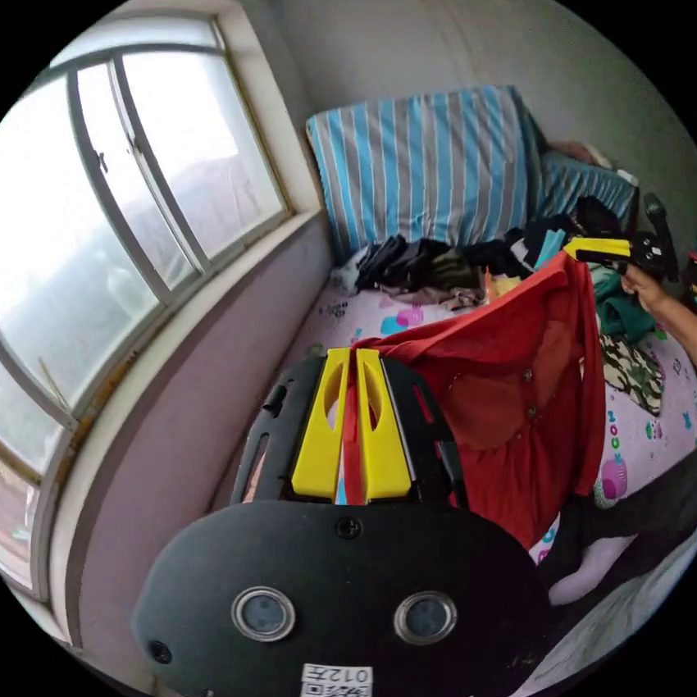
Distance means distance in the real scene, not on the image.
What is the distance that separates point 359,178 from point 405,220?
33.4 cm

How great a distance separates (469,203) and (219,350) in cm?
127.6

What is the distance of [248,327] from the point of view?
30.84 inches

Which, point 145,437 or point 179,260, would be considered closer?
point 145,437

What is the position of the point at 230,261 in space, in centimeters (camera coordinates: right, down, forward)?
(-51.7, -38.5, 90.3)

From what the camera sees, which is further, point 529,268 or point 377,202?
point 377,202

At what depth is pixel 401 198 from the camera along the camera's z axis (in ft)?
3.409

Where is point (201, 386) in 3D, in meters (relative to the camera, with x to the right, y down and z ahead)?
(-0.439, 0.112, 0.600)

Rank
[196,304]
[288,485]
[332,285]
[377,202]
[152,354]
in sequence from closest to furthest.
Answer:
[288,485], [152,354], [196,304], [377,202], [332,285]

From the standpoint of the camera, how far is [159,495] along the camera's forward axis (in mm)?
425

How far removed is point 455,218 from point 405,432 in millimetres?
1273

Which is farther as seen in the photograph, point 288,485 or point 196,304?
point 196,304

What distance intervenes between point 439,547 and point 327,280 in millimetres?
1427

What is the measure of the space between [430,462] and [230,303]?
777mm

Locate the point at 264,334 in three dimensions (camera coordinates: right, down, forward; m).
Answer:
(-0.330, -0.055, 0.871)

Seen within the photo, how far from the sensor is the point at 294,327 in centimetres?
107.1

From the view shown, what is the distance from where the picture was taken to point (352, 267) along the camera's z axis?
48.43 inches

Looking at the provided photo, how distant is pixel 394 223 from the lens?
1146 millimetres

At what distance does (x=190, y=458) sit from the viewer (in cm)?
54.7

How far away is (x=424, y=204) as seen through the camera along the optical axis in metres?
1.020

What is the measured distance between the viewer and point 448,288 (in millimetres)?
953

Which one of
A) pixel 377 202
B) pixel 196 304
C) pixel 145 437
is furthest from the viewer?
pixel 377 202

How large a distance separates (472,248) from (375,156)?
0.692 meters
